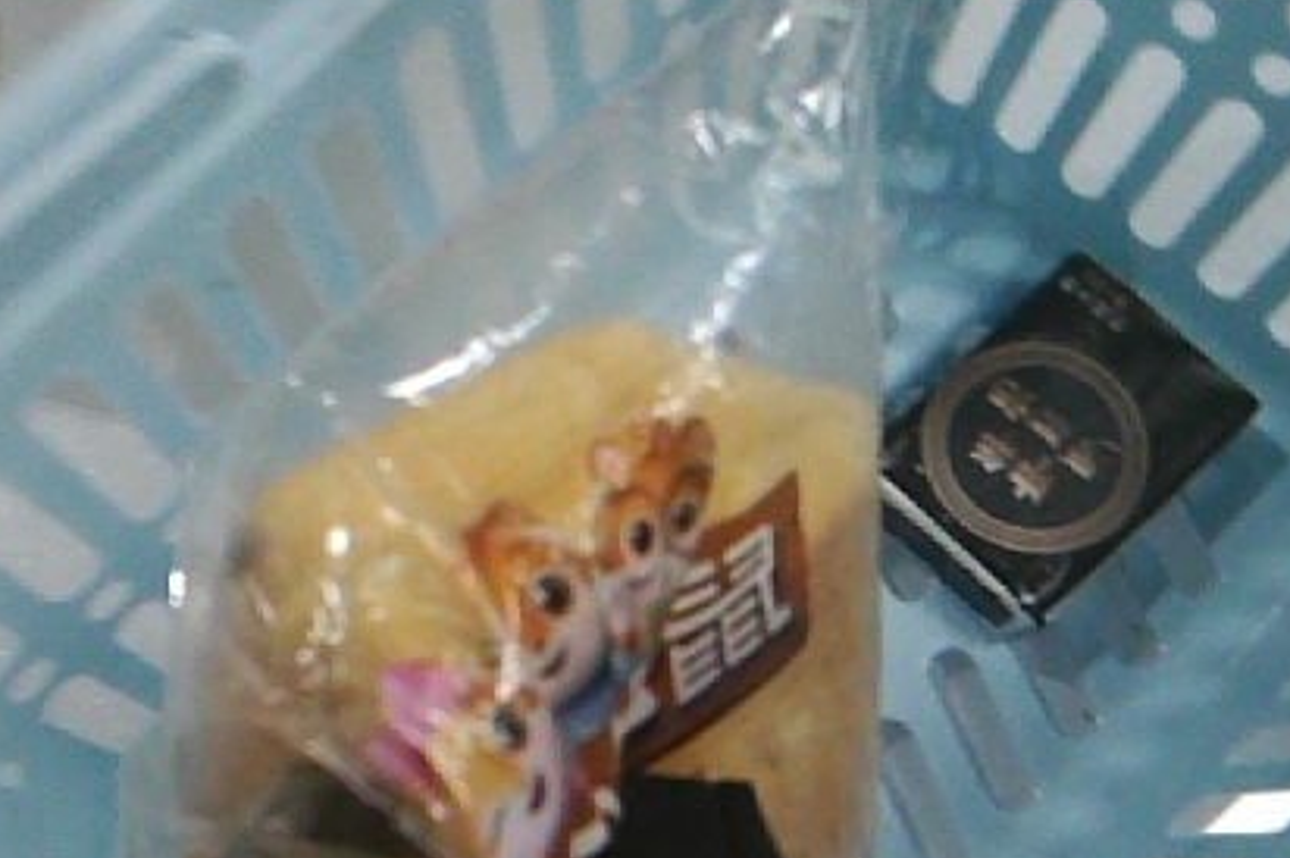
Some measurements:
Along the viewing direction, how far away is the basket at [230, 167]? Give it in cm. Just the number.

22.9

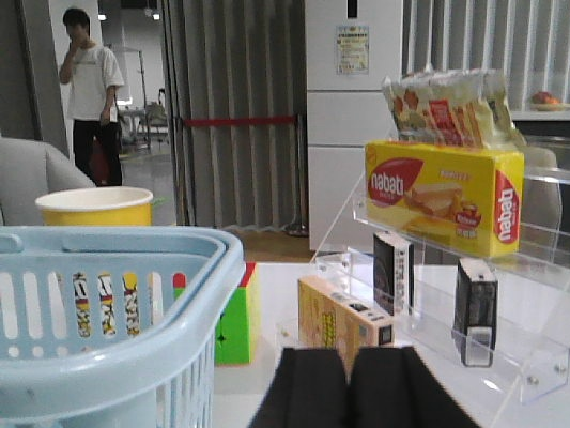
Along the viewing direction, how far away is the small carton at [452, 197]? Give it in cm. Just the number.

49.4

